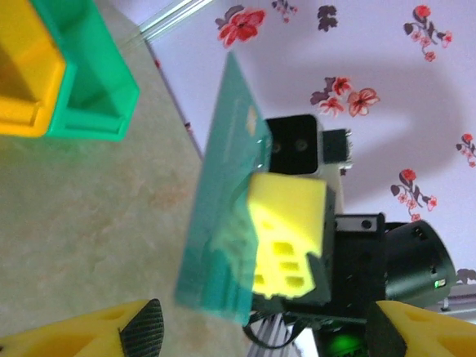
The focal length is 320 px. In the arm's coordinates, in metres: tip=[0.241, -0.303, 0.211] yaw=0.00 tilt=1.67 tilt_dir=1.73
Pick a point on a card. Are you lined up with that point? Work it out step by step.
Card: at (221, 187)
Where the gripper would land if lowered vertically: (221, 316)
Offset right in the picture ≈ -0.031 m
Offset up in the picture ≈ 0.017 m
Picture right, in the arm's axes = (cos(yaw), sin(yaw)) = (cos(0.00), sin(0.00)) = (1.000, 0.000)
Picture up, in the arm's axes = (-sin(yaw), cos(yaw)) = (0.000, 1.000)
Move = offset right · picture right + offset up · picture up = -0.031 · (1.000, 0.000) + 0.017 · (0.000, 1.000) = (-0.031, 0.017) m
Goal = tip + move = (0.241, -0.303) + (-0.031, 0.017) = (0.210, -0.286) m
Length of the move = √((-0.031)² + 0.017²) = 0.035 m
Lined up (within 0.02 m)? 0.035 ≥ 0.02, so no
